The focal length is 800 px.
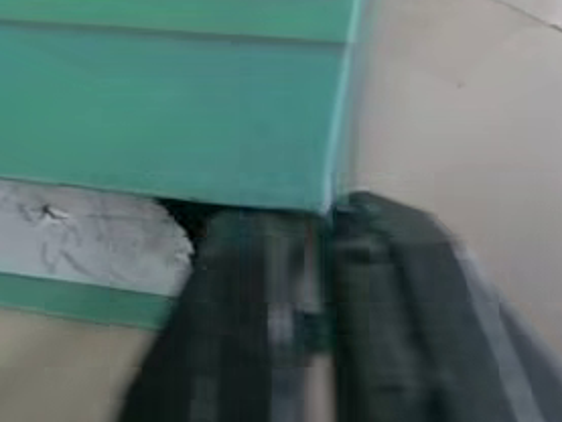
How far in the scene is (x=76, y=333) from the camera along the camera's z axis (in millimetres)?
114

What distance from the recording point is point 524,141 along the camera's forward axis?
0.427 feet

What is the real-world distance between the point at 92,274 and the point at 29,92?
0.087 ft

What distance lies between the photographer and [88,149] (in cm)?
9.4

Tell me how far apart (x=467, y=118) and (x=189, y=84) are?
5.3 centimetres

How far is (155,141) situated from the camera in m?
0.095

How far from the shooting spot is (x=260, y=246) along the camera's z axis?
0.257 ft

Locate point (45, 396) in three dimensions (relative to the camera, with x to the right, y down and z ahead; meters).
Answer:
(-0.032, 0.025, 0.108)

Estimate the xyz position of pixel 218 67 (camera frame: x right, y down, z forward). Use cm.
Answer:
(-0.8, -1.9, 10.4)

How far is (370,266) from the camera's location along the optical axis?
0.249 feet

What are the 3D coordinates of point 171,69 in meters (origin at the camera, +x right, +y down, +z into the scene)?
(-0.014, -0.019, 0.104)

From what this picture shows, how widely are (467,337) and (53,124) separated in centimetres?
5.6

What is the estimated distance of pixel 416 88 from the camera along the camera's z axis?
5.47 inches

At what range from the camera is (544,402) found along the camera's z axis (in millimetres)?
66

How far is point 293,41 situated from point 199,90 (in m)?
0.015

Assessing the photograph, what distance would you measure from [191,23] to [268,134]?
24mm

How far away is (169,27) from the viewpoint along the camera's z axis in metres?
0.109

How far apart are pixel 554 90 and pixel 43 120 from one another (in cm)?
8.5
